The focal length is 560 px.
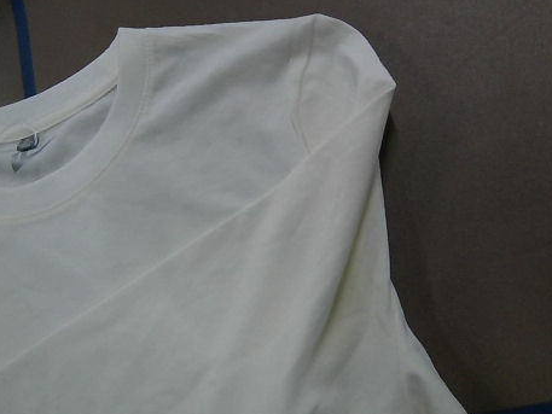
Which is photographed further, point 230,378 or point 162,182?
point 162,182

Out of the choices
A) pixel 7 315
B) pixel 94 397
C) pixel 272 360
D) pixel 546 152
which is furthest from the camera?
pixel 7 315

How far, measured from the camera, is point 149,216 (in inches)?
13.42

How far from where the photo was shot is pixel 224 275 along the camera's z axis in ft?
1.05

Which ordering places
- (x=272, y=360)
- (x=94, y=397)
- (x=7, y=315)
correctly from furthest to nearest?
(x=7, y=315) > (x=94, y=397) > (x=272, y=360)

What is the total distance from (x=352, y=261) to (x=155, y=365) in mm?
129

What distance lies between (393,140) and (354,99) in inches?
1.21

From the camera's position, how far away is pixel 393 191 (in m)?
0.30

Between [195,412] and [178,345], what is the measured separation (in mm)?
38

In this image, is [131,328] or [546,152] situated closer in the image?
[546,152]

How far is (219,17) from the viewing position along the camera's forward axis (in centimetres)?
34.9

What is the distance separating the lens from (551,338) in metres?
0.27

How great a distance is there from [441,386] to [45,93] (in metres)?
0.31

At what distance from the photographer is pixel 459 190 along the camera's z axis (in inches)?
11.41

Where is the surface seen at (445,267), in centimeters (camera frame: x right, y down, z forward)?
(8.6, 3.1, 28.6)

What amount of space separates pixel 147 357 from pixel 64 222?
105 millimetres

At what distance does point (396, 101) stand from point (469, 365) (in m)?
0.14

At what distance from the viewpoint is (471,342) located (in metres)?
0.28

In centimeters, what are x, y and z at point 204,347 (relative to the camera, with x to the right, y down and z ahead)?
(-4.0, 7.9, 31.4)

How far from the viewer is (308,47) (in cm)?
32.7

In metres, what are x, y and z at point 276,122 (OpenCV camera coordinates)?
(0.000, -0.049, 0.327)

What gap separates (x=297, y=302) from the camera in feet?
1.00

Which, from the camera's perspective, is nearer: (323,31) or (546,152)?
(546,152)
